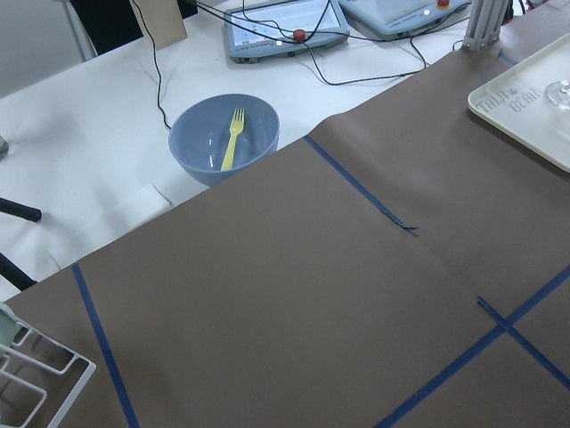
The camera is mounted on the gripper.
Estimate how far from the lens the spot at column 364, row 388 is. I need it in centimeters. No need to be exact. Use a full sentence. The range from the camera to the spot at column 364, row 388 is 45 centimeters.
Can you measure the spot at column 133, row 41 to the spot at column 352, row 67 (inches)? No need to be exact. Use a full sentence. The spot at column 352, row 67 lies at a distance from the spot at column 133, row 41 of about 24 inches.
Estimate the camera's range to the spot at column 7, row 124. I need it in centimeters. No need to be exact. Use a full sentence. From where the picture was taken, the spot at column 7, row 124 is about 98 centimeters away.
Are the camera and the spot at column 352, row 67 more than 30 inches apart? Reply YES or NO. YES
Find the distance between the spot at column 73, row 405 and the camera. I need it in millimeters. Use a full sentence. The range from the camera to the spot at column 73, row 405 is 471 millimeters.
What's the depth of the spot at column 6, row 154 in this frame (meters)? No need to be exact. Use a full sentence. In this image, the depth of the spot at column 6, row 154 is roughly 0.91 meters.
